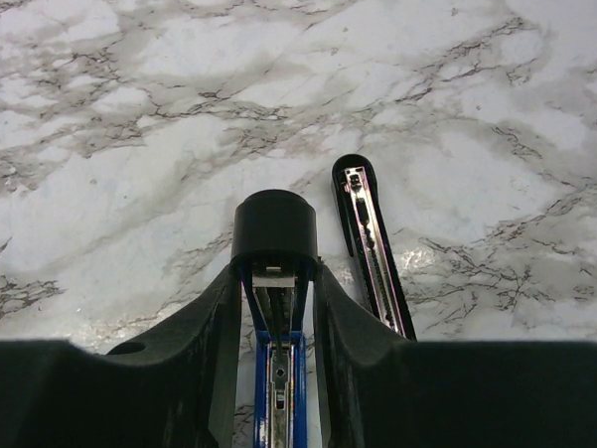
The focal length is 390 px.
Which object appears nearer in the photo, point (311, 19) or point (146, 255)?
point (146, 255)

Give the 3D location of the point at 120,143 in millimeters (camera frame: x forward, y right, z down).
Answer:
(294, -135, -61)

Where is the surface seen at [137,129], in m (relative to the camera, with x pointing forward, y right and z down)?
(0.296, -0.123, -0.072)

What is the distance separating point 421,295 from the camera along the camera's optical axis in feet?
0.882

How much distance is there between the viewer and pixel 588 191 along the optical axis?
28.2 centimetres

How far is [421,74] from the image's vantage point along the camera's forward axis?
0.302m

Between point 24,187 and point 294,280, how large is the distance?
0.253 meters

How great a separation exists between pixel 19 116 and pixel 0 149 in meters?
0.029

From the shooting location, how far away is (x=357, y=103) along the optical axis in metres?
0.298

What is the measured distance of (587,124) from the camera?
29.2 centimetres

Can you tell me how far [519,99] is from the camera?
0.974ft

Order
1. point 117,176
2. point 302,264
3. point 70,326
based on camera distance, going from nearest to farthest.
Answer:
point 302,264, point 70,326, point 117,176

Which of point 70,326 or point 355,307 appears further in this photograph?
point 70,326

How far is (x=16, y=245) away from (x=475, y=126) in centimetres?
35.1

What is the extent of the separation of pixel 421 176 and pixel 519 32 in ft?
0.482

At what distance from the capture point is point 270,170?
0.288 metres

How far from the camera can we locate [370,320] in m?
0.093

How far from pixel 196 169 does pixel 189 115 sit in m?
0.044

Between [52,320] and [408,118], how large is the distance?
29.6 cm

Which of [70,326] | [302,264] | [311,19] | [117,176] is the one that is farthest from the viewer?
[311,19]

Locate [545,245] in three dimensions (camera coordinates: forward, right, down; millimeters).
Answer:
(274, 175, 15)

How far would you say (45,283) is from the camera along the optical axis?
0.899 feet

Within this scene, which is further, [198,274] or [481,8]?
[481,8]
